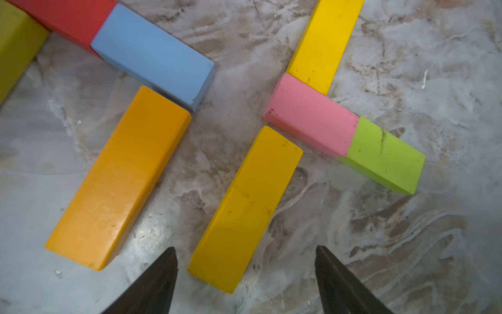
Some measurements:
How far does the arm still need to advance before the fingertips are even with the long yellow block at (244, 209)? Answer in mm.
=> 17 millimetres.
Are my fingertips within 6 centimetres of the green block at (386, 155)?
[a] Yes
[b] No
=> [b]
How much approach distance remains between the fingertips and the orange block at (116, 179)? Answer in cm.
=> 1.4 centimetres.
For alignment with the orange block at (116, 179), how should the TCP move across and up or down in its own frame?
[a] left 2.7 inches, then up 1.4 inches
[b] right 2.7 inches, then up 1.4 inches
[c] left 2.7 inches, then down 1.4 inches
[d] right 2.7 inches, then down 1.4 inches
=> [a]
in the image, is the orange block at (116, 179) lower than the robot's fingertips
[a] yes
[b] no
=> [b]
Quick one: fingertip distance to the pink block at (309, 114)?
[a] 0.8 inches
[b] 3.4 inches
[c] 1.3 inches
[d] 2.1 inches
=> [b]
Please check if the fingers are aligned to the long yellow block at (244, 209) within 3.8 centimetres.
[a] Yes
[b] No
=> [a]
